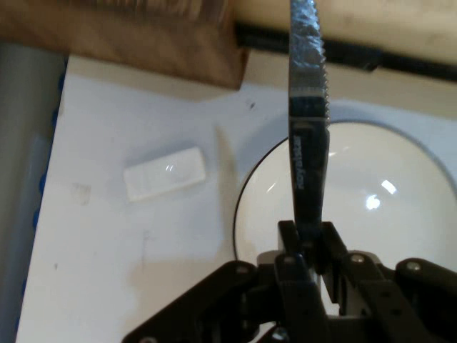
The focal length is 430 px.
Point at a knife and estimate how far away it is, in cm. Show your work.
Location: (308, 128)
Edges: (288, 123), (328, 123)
Size in pixels = 328 - 288 = 40 px
Physical size ≈ 1.4 cm
Distance = focal length * physical size / size in pixels = 430 * 1.4 / 40 = 15.1 cm
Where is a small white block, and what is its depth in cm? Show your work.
Location: (164, 174)
Edges: (125, 187), (204, 162)
Size in pixels = sqrt((204 - 125)^2 + (187 - 162)^2) = 83 px
Physical size ≈ 7.4 cm
Distance = focal length * physical size / size in pixels = 430 * 7.4 / 83 = 38.3 cm
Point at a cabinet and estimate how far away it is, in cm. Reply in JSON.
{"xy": [128, 36], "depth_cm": 31.7}
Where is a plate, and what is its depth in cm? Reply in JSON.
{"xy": [372, 206], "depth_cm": 37.1}
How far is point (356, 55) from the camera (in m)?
0.309
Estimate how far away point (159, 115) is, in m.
0.404
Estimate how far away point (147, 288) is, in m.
0.392
